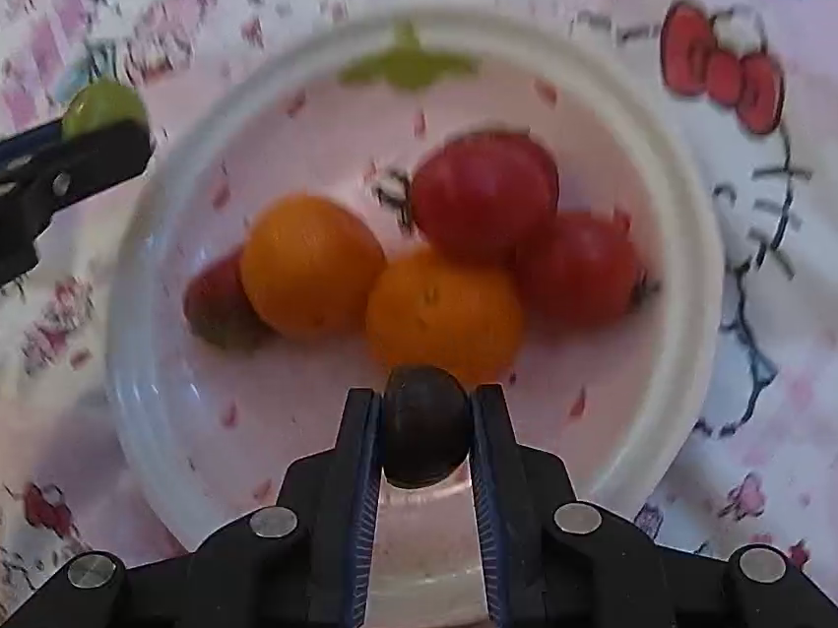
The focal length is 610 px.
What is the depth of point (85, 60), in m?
0.265
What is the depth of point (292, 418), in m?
0.191
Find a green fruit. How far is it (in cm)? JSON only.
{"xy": [106, 101], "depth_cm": 17.4}
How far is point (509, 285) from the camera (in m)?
0.155
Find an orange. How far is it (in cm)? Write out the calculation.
Pixel: (309, 261)
Opposite edges: (283, 335), (334, 202)
Size in pixels = √((334 − 283)² + (335 − 202)²) = 142 px
Physical size ≈ 4.2 cm
Distance = focal length × physical size ÷ size in pixels = 610 × 4.2 ÷ 142 = 18.0 cm
